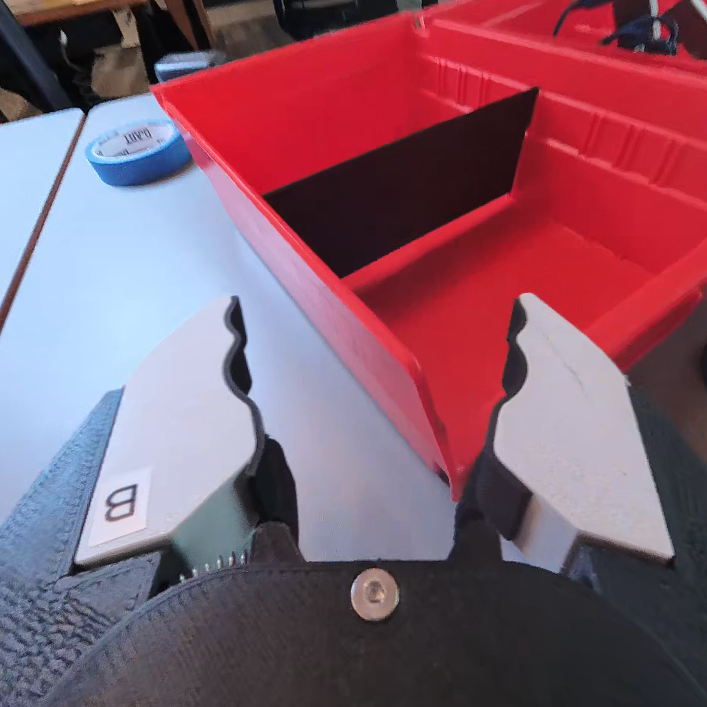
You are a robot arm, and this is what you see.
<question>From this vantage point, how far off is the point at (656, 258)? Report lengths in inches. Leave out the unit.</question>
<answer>8.7</answer>
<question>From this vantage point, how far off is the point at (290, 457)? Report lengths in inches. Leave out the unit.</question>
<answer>7.9</answer>
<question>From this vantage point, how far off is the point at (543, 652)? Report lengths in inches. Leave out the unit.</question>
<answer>1.8</answer>
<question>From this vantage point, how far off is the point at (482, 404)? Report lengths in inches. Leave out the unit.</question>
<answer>7.8</answer>
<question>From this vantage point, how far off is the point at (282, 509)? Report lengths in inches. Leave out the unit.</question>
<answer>7.2</answer>
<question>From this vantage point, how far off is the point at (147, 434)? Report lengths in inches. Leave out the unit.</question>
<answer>3.2</answer>
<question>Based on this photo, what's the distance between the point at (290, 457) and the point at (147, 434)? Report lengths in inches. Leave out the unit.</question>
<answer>4.9</answer>
